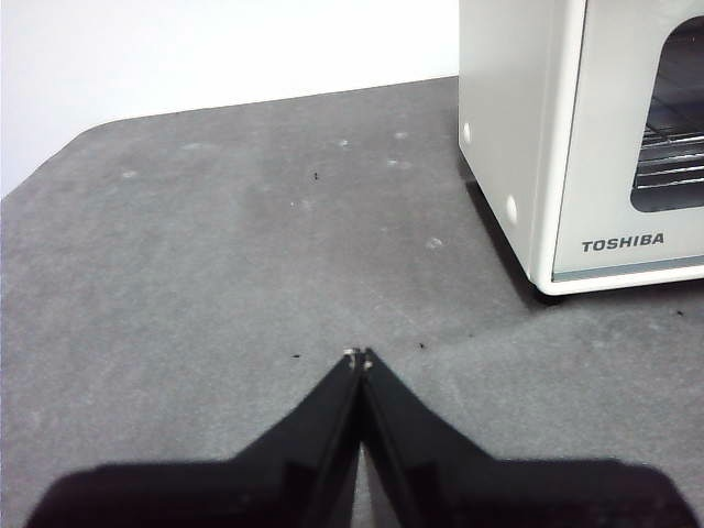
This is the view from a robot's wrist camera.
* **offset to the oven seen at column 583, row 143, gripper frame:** 9.5 cm to the right / 4.4 cm up / 11.5 cm forward.
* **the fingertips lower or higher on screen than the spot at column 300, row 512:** Higher.
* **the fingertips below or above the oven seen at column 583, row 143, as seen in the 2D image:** Below.
